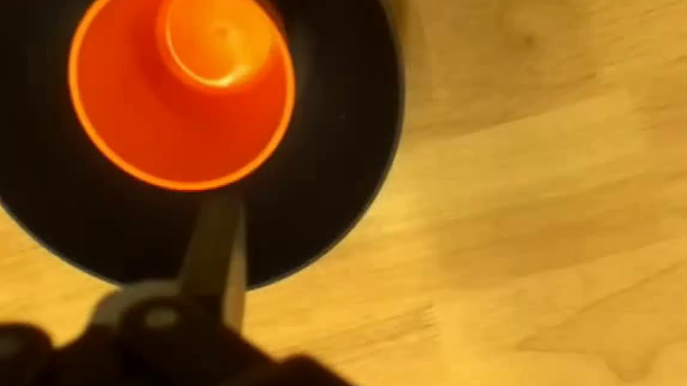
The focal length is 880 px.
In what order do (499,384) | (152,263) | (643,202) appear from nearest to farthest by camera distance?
(152,263)
(643,202)
(499,384)

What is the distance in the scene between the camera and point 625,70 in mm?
380

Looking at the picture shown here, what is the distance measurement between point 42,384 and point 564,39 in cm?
31.2

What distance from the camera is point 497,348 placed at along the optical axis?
440 mm

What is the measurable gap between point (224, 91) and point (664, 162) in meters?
0.20

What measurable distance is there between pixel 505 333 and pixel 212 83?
189mm

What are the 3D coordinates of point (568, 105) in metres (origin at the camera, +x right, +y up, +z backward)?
(0.098, 0.039, -0.387)

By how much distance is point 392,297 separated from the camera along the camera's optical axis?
1.416 ft

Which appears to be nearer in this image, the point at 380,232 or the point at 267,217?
the point at 267,217

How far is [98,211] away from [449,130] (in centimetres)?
15.6

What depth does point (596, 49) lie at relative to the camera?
14.81 inches

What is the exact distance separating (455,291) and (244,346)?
326 millimetres

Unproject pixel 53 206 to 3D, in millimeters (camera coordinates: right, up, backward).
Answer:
(-121, -5, -366)

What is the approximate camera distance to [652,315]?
429mm

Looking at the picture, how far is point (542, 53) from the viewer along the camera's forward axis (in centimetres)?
37.8

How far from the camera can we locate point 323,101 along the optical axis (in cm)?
35.8

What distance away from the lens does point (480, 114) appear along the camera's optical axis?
0.39m

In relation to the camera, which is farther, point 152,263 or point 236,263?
point 152,263

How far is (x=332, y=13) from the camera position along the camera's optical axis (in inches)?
13.53

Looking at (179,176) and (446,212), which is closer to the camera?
(179,176)

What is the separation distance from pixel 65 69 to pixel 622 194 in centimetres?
25.0

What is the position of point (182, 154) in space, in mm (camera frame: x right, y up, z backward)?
(-64, 15, -348)

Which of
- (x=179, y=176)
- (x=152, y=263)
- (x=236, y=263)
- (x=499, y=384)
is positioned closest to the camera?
(x=236, y=263)
